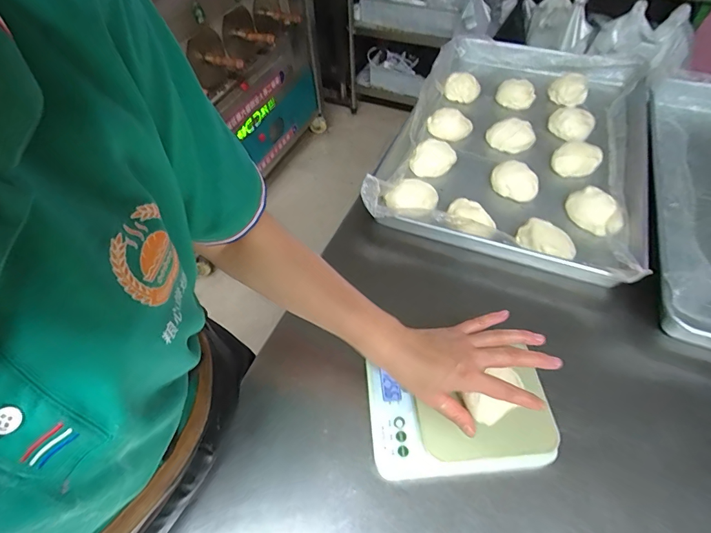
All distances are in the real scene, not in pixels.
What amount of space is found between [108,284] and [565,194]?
0.676 m

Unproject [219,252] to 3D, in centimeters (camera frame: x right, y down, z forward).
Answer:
(-14.1, -1.4, 41.2)

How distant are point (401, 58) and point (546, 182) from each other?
1820mm

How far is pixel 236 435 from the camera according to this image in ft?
1.493

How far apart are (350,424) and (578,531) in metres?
0.247

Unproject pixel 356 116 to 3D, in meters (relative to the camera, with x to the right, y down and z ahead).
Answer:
(0.008, -0.963, 2.537)

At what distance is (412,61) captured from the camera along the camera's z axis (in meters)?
2.123

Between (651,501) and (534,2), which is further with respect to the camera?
(534,2)

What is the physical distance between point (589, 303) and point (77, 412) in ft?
1.965

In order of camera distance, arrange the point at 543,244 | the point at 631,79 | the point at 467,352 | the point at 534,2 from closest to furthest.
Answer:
the point at 467,352, the point at 543,244, the point at 631,79, the point at 534,2

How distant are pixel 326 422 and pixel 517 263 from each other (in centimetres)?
35.0

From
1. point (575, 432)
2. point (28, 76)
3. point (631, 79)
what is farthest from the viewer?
point (631, 79)

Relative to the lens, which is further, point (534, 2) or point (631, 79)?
point (534, 2)

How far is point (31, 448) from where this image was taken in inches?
6.84

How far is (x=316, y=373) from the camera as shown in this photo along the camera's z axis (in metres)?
0.563

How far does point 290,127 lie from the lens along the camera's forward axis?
1.967 metres

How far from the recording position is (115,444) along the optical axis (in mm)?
206

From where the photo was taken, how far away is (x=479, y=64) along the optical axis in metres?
0.922

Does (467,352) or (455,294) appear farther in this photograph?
(455,294)

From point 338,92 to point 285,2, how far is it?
839 millimetres

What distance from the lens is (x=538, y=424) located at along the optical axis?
0.408 m

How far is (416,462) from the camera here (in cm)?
41.2

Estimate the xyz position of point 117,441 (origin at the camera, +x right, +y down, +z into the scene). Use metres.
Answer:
(-0.124, 0.091, 0.206)
